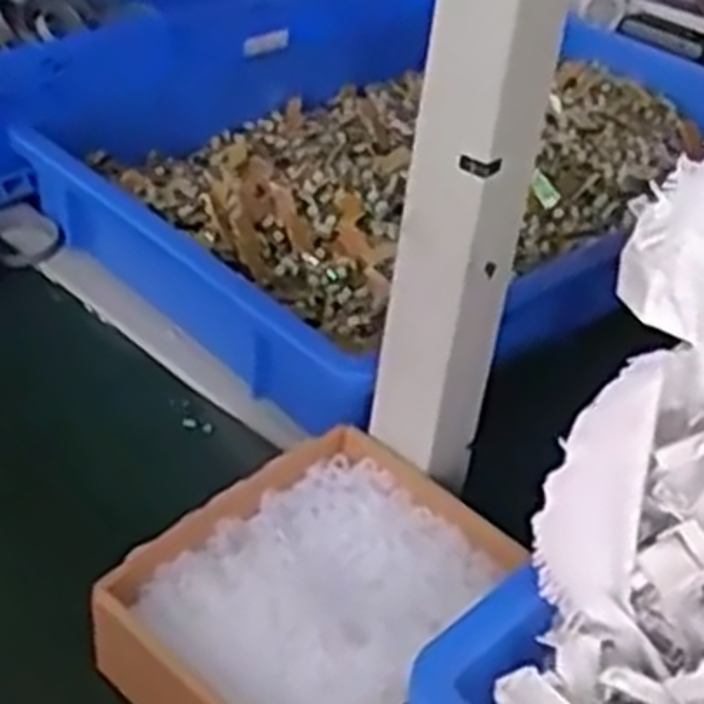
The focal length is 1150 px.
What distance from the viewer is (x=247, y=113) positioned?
942 mm

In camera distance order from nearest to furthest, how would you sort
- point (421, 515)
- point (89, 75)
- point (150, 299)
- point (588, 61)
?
point (421, 515) → point (150, 299) → point (89, 75) → point (588, 61)

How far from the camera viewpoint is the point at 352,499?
585 millimetres

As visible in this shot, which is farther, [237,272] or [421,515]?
[237,272]

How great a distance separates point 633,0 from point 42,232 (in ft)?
2.580

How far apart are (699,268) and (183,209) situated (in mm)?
421

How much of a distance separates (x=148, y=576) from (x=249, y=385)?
7.08 inches

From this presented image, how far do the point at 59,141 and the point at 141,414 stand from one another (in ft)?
0.827

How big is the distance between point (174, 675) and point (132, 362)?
0.271 meters

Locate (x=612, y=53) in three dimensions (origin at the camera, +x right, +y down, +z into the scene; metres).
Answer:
(0.238, -0.273, 1.042)

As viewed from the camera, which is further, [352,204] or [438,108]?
[352,204]

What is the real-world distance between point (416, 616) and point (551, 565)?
0.092 metres

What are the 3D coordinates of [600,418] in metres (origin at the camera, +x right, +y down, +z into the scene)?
(0.098, 0.026, 0.464)

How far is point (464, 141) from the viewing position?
48.0 centimetres

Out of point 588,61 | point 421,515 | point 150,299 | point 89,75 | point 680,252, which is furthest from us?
point 588,61

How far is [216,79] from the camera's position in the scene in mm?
921

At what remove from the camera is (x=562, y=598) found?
0.481 meters

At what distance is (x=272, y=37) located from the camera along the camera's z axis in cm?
96.9

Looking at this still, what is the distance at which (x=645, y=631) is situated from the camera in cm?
48.7

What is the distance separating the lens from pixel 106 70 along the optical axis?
2.756 feet

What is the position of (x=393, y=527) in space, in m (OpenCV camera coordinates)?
(0.020, 0.086, 0.577)

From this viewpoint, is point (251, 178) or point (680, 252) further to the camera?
point (251, 178)

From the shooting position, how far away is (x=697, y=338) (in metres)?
0.445
